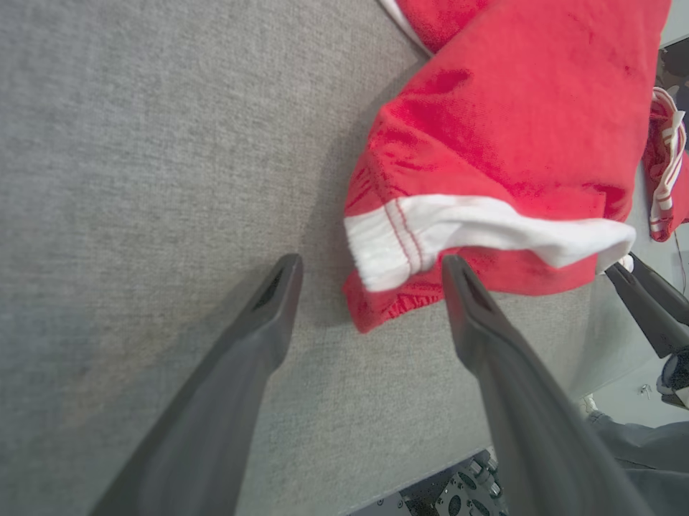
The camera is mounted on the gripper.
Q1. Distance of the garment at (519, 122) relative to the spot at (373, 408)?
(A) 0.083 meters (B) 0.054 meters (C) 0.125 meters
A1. (C) 0.125 meters

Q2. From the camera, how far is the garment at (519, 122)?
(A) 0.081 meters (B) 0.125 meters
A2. (B) 0.125 meters

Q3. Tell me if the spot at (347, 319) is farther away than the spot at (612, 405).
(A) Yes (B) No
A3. (B) No

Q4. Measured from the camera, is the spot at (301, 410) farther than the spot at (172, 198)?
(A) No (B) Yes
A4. (B) Yes

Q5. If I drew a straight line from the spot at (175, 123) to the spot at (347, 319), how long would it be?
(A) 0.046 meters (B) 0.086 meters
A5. (B) 0.086 meters

